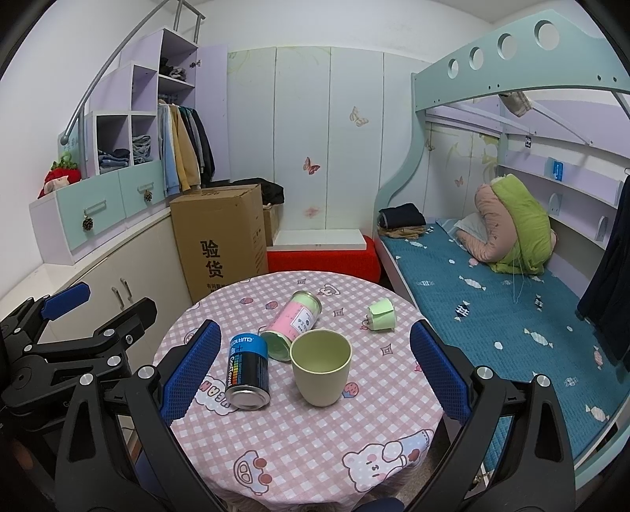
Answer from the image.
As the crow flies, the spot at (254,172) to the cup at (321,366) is 1.7 meters.
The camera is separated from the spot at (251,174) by 1.8 meters.
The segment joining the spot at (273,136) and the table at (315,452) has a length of 1.8 meters.
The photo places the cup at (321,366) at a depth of 0.3 meters.
